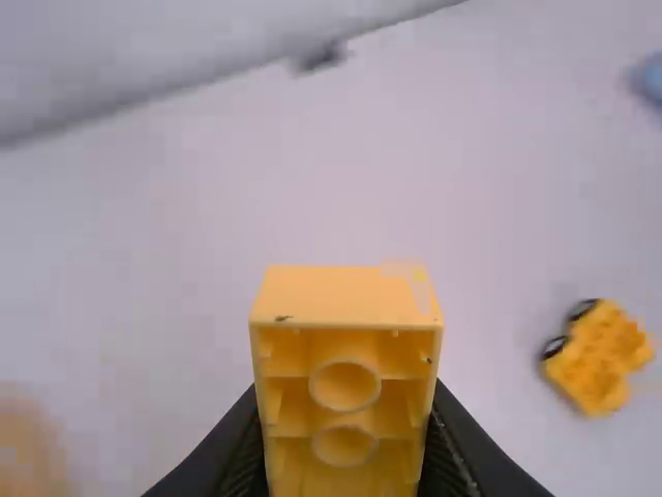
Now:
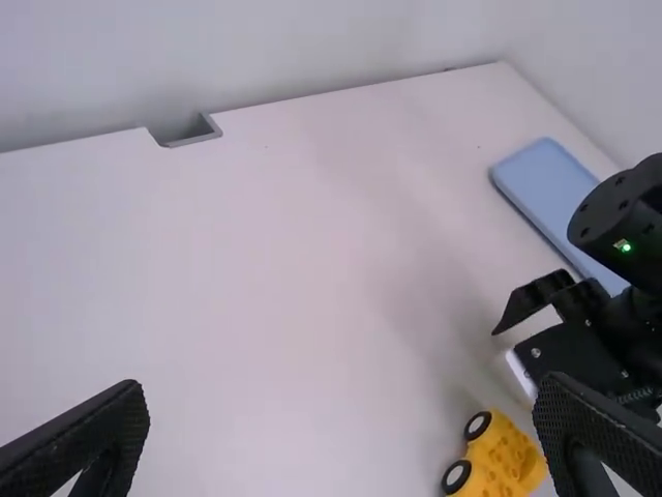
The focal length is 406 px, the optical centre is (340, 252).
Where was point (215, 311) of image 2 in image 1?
[352, 197]
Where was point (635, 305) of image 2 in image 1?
moved
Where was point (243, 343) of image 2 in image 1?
[373, 222]
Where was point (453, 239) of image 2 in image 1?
[582, 146]
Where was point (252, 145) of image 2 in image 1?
[383, 61]
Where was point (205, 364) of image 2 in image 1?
[344, 235]
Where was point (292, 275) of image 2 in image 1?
[415, 173]
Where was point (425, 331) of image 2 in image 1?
[539, 228]
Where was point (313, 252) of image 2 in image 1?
[435, 153]
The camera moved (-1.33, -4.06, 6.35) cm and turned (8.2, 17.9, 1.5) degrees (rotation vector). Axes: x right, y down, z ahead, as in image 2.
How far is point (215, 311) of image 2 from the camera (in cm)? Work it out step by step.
Match in image 1: (352, 197)
Lens distortion: small
Without the rotation = (352, 197) rotated by (-8.2, -17.9, -1.5) degrees = (222, 256)
Parallax in y = 256 − 311 = -55 px
Pixels from centre = 256 − 252 = 4 px
Depth = (focal length × move down − pixels from centre × move ahead) / parallax = (406 × (-4.06) − 4 × 6.35) / (-55) = (-1648.36 − 25.4) / (-55) = -1673.76 / (-55) = 30.4 cm
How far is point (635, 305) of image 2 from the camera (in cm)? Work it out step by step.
Match in image 1: it moved, so can't triangulate
Depth ≈ 26.9 cm
